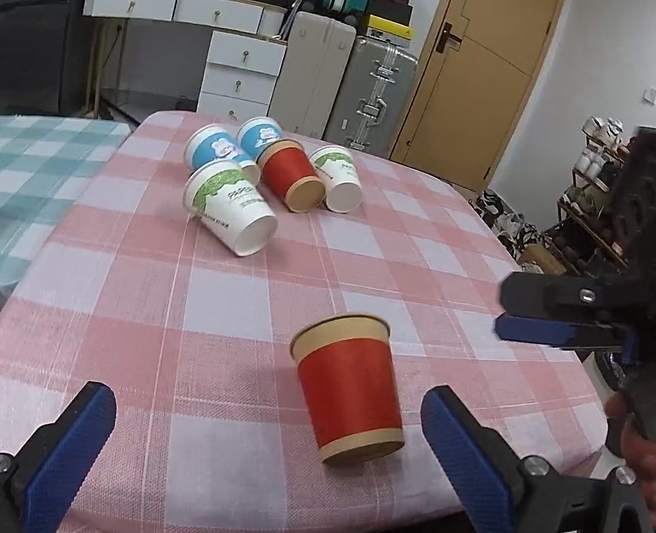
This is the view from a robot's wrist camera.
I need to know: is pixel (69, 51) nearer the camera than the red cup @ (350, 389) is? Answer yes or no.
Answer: No
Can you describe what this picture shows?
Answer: An open gripper with blue pads is around a red paper cup on a table with a pink and white checked cloth, with more paper cups grouped farther back and suitcases, drawers, a door and a shoe rack in the background.
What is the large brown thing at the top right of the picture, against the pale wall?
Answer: It is a closed door with a dark handle.
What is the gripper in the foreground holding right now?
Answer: Nothing, its jaws are open
